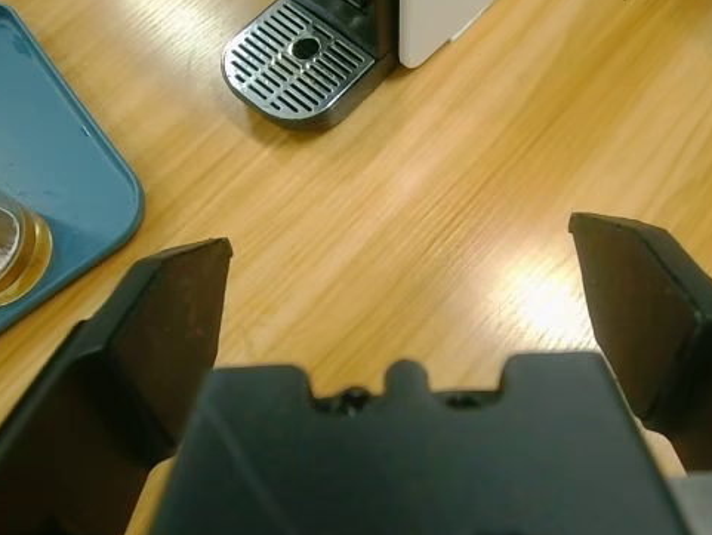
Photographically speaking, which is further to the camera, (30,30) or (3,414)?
(30,30)

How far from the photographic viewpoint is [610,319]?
0.096 metres

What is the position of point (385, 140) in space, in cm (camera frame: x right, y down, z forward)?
(2.0, -8.5, 29.5)

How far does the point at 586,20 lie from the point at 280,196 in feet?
0.854

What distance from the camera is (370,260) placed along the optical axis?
0.271m

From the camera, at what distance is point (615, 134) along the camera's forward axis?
284mm

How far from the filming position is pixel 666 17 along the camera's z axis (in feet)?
1.016

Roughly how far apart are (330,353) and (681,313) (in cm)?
20.3

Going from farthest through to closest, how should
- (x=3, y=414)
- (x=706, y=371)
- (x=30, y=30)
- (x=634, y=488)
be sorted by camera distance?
(x=30, y=30)
(x=3, y=414)
(x=706, y=371)
(x=634, y=488)

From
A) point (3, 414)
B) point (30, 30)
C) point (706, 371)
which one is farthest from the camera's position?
point (30, 30)

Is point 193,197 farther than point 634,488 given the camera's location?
Yes

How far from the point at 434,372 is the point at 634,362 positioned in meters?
0.168

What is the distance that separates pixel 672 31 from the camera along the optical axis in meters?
0.305

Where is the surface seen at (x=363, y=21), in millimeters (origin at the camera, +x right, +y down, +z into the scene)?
(5, -147, 265)

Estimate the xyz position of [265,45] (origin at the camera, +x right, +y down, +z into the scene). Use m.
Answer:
(-0.058, -0.144, 0.293)

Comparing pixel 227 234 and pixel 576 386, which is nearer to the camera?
pixel 576 386

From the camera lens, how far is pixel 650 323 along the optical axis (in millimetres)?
81

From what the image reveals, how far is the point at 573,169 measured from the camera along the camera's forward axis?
0.915 feet

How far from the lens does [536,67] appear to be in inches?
11.96

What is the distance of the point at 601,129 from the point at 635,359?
25.4 cm

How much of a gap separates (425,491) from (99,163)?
323 mm

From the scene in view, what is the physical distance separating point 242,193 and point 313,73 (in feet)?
0.291

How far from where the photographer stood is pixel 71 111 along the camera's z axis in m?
0.314
